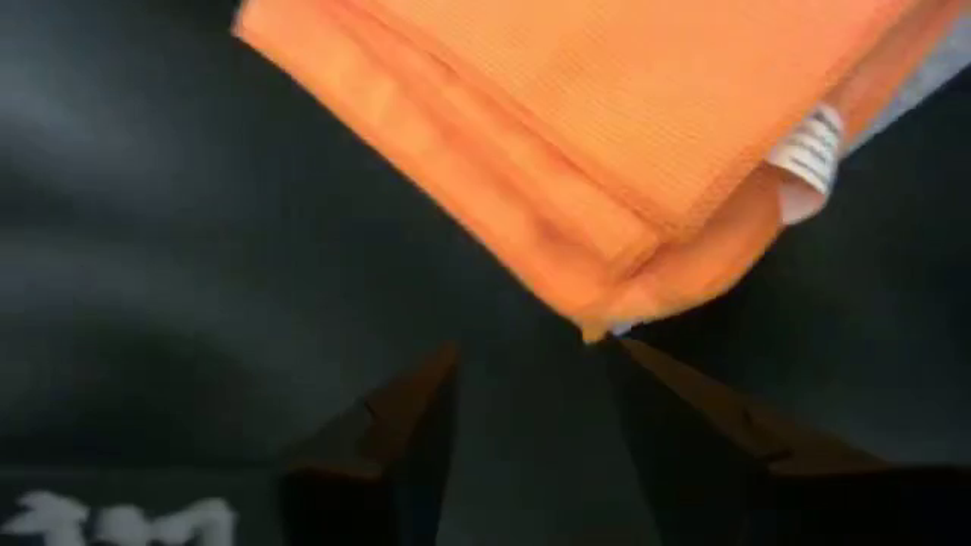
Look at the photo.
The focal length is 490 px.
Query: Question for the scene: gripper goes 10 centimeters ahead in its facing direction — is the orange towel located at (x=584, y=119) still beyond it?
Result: No
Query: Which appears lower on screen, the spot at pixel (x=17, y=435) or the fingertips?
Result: The spot at pixel (x=17, y=435)
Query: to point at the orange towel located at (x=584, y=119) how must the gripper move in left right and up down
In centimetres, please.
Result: 1.8 centimeters right, 4.8 centimeters up
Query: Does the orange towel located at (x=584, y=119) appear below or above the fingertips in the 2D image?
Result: Above
